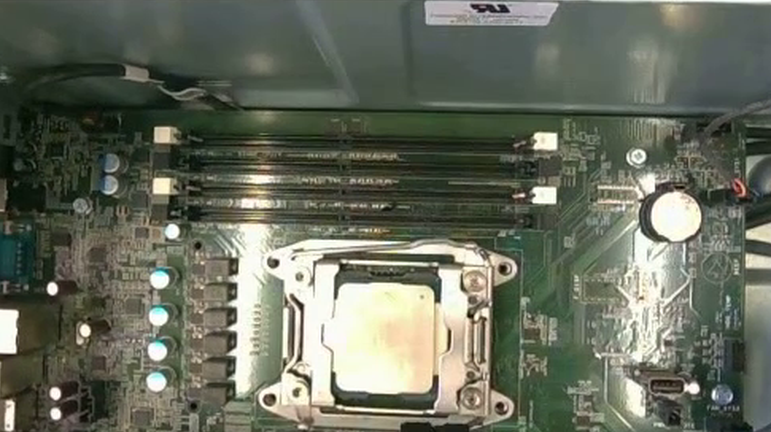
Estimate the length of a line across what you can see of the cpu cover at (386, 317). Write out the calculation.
True span ≈ 7.5 cm
Edge pixels: (386, 242), (386, 429)
Apparent span = 429 − 242 = 187 px
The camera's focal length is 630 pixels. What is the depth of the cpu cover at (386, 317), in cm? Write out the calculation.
Distance from the camera = focal length × true span ÷ apparent span = 630 × 7.5 ÷ 187 = 25.3 cm
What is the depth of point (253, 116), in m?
0.261
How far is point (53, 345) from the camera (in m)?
0.260
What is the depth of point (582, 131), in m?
0.255
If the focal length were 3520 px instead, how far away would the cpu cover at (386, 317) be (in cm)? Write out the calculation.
Distance from the camera = focal length × true span ÷ apparent span = 3520 × 7.5 ÷ 187 = 141.2 cm
